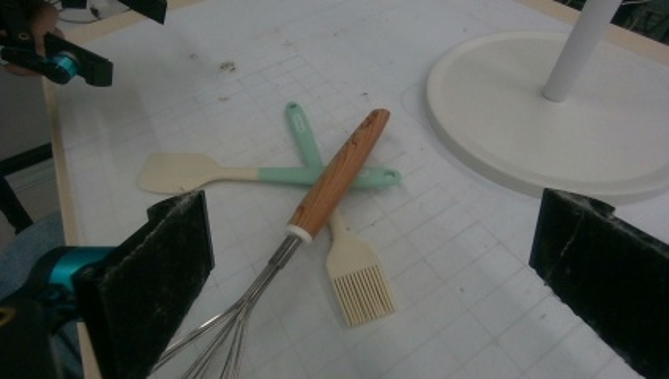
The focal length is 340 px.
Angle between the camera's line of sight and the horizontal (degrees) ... 53
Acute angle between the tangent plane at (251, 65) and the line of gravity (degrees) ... 90
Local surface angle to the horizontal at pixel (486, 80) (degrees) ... 0
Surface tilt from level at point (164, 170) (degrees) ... 3
